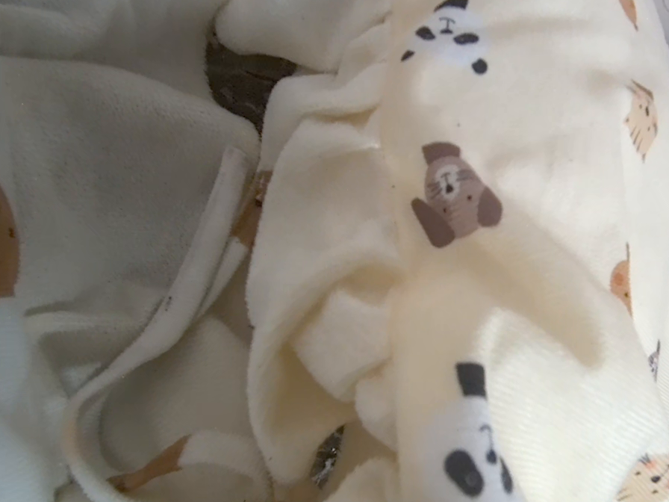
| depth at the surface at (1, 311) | 16 cm |
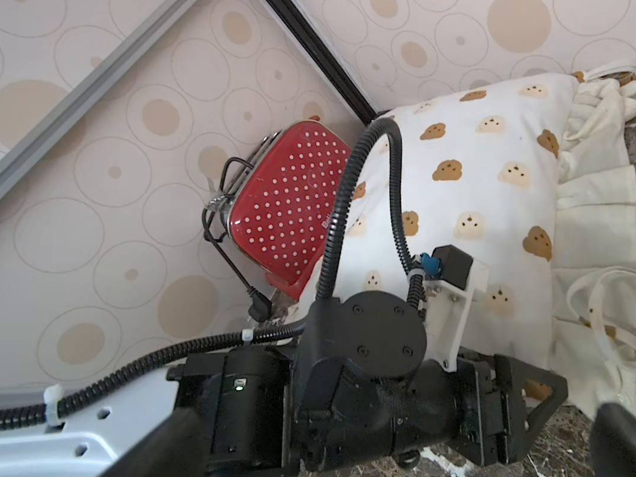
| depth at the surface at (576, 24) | 52 cm |
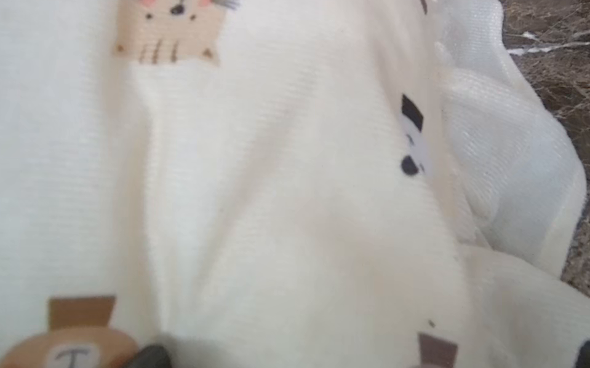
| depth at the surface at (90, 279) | 8 cm |
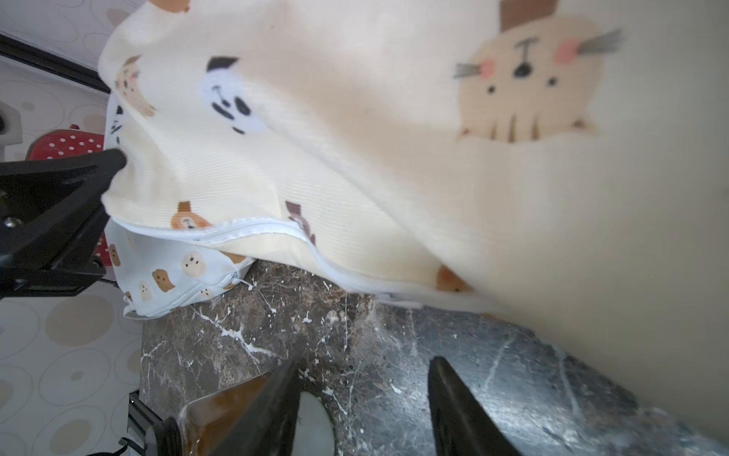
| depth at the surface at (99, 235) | 19 cm |
